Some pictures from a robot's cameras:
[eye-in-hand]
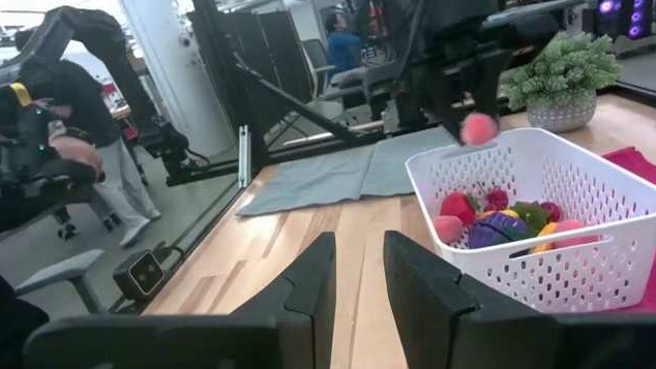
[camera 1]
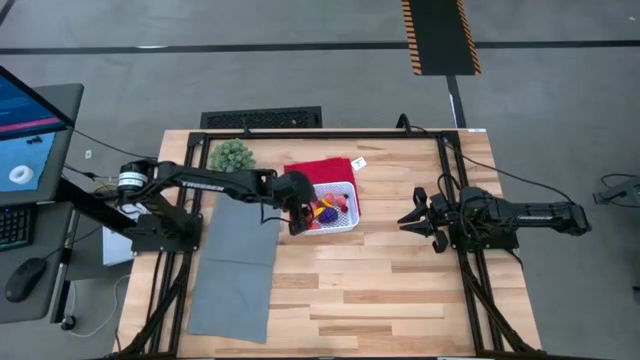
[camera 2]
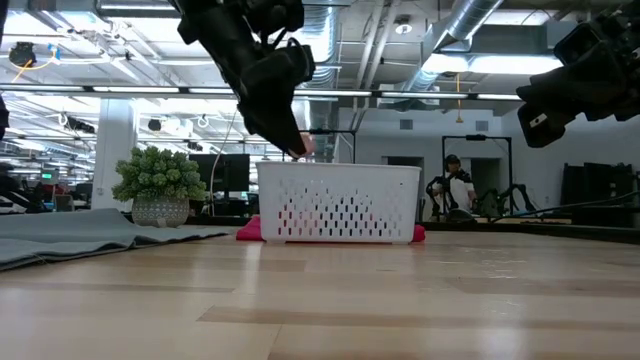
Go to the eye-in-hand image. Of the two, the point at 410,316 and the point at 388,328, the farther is the point at 388,328.
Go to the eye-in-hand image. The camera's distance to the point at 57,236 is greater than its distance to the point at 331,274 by 323.8 cm.
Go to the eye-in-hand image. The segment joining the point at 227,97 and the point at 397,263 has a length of 73.7 cm.
